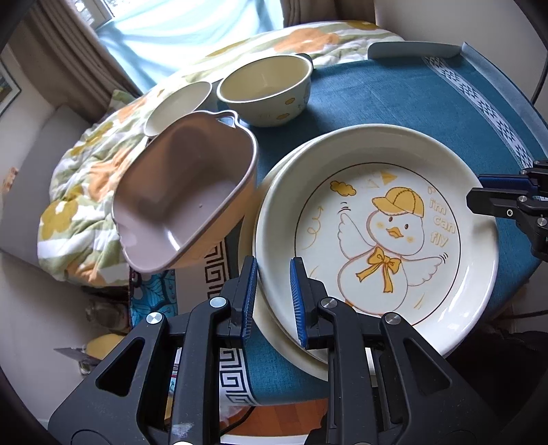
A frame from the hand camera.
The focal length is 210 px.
Operator: State how much farther from the camera pixel (262, 132) is than pixel (434, 296). I need it in centimeters.
Robot: 14.2
Operator: The smaller cream bowl at pixel (176, 106) is how far from the camera? I need it in centimeters.
Robot: 27.4
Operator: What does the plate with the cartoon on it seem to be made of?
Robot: Glazed ceramic
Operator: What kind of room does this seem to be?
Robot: A bedroom
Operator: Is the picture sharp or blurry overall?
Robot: The picture is mostly sharp, with the dishes clearly in focus.
Operator: Report the depth value at the duck drawing at pixel (383, 219). I need it in centimeters.
Robot: 13.6
Operator: Can you tell how far the pink handled dish at pixel (181, 202) is from the camera? I need it in centimeters.
Robot: 22.9
